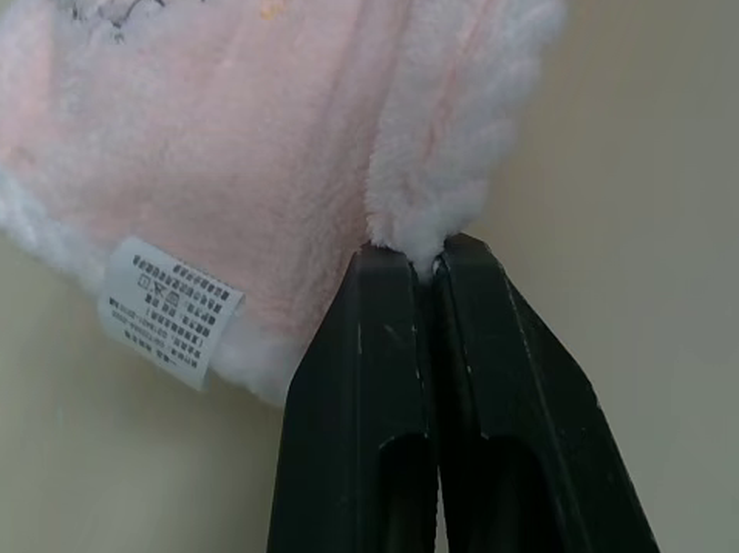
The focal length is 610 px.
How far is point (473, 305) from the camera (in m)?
0.070
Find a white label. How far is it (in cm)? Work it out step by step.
Pixel: (172, 309)
Endpoints: (141, 351), (186, 265)
Apparent size = √((186 - 141)² + (351 - 265)²) = 97 px
Actual size ≈ 1.7 cm
Depth = focal length × actual size / apparent size = 610 × 1.7 / 97 = 10.7 cm
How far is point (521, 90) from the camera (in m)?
0.087
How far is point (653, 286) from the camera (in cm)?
9.6
